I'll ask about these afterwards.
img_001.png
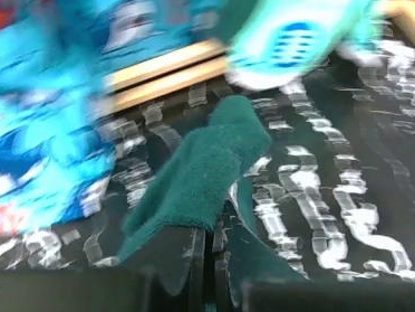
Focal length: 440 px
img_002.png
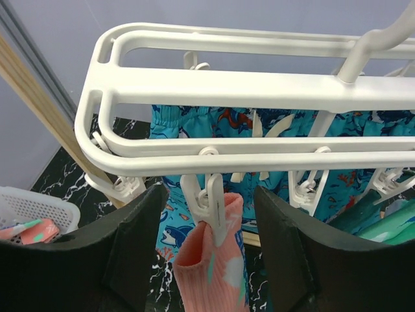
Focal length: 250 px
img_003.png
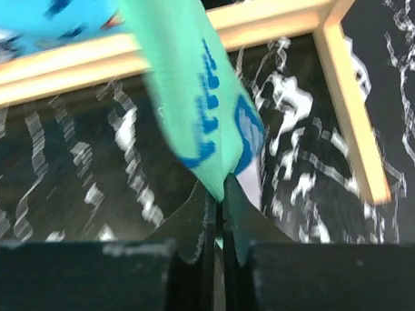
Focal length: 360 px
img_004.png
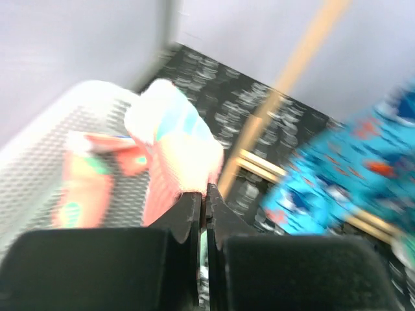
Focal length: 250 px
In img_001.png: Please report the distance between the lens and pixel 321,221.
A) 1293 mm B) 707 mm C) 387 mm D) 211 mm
C) 387 mm
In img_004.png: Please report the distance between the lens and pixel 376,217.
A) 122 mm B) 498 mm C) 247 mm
B) 498 mm
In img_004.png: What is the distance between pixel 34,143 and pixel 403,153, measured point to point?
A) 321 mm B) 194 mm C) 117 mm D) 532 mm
D) 532 mm
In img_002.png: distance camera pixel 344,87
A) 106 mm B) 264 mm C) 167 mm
C) 167 mm
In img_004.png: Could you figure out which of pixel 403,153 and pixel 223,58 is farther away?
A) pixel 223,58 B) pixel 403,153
A) pixel 223,58
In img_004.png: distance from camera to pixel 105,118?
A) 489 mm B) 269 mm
A) 489 mm
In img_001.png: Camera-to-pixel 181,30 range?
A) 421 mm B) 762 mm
A) 421 mm
